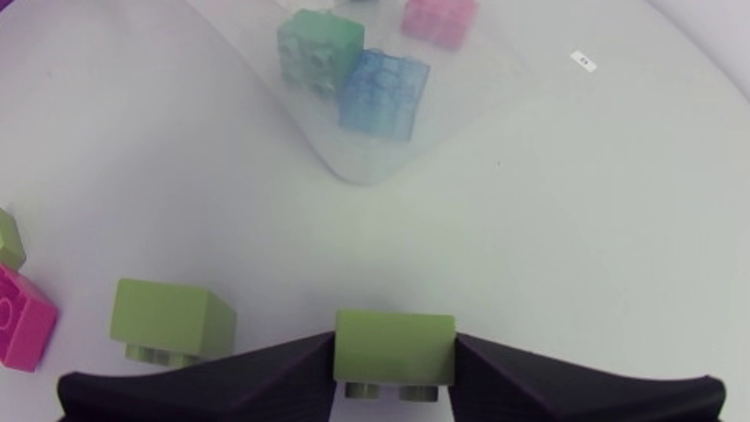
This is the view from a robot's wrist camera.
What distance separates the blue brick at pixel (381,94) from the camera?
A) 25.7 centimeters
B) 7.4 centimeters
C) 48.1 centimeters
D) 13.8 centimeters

D

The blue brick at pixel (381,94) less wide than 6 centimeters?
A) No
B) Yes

B

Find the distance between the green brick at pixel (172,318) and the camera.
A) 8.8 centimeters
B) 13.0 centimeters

A

